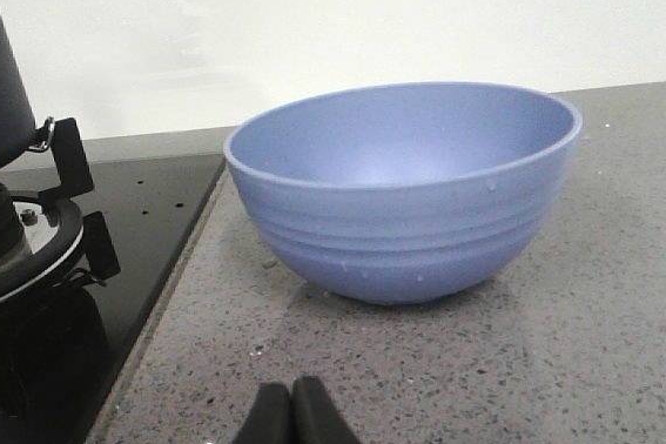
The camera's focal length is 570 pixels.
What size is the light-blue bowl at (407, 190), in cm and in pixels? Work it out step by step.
Real span ≈ 12.2 cm
Opposite edges: (245, 209), (563, 178)
Span in pixels = √((563 - 245)² + (209 - 178)²) = 320 px
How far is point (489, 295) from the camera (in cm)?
25.9
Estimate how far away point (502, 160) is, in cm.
30.0
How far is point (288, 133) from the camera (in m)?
0.302
